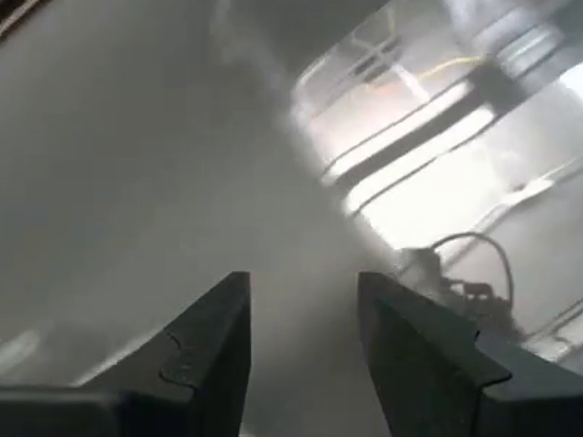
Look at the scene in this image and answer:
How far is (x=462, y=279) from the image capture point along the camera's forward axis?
11.33 inches

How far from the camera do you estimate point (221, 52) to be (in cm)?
34.2

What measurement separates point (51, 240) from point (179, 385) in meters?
0.346

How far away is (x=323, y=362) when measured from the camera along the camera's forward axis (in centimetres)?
30.0

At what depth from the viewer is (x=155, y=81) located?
352 millimetres

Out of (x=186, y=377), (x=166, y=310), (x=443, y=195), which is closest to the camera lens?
(x=186, y=377)

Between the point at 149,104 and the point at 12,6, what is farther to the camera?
the point at 12,6

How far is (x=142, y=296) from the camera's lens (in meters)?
0.334

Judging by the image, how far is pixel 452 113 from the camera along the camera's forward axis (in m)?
0.300

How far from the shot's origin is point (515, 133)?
29.1 cm

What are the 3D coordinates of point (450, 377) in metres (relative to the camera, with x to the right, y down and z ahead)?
(0.022, 0.022, 0.066)

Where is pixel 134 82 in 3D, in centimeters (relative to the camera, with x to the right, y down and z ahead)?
(-12.3, -10.6, 35.7)

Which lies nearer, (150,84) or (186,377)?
(186,377)

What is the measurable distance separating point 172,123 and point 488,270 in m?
0.237

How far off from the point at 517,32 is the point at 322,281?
0.198 meters

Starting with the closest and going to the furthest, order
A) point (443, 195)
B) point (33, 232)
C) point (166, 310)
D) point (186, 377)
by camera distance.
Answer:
1. point (186, 377)
2. point (443, 195)
3. point (166, 310)
4. point (33, 232)

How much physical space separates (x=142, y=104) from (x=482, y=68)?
0.241m

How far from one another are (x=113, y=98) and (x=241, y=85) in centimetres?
10.8

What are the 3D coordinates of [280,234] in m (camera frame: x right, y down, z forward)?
(-0.008, 0.011, 0.316)

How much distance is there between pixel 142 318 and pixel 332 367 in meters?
0.139

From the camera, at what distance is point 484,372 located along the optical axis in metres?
0.064

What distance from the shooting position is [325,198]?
31.2 cm

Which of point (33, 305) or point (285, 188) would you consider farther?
point (33, 305)
